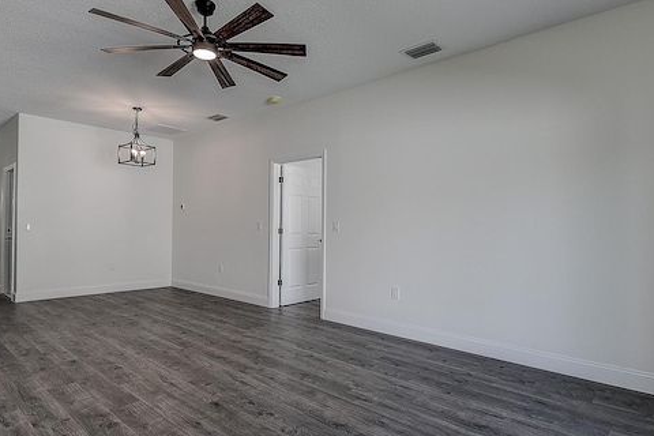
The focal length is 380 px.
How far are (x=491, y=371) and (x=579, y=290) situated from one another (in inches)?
38.7

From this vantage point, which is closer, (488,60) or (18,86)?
(488,60)

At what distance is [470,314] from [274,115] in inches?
152

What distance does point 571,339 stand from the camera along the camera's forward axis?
3.27 meters

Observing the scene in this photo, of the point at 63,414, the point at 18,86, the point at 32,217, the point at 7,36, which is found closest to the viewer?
the point at 63,414

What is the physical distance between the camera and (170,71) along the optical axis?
3328 millimetres

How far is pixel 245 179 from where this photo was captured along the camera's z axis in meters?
6.13

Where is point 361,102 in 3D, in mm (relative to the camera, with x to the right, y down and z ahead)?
(415, -1401, 4743)

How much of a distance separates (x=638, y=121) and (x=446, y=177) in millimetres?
1536

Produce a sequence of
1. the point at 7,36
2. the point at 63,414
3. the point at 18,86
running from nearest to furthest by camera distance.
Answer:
the point at 63,414 < the point at 7,36 < the point at 18,86

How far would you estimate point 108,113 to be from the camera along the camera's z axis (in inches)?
226

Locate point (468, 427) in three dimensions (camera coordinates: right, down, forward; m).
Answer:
(0.87, 1.30, 2.41)

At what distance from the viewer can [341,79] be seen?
4.54 m

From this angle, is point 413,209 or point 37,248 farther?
point 37,248

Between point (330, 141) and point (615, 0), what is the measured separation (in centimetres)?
301

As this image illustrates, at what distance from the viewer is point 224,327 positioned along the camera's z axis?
4587mm

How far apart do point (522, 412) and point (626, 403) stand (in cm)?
80

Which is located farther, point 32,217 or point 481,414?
point 32,217

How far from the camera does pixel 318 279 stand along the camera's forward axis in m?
6.46

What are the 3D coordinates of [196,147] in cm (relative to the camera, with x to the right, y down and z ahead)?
(-243, -130, 707)

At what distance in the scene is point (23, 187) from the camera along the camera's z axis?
5.78 meters

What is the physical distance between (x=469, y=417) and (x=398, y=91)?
130 inches

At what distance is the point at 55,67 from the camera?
401 cm
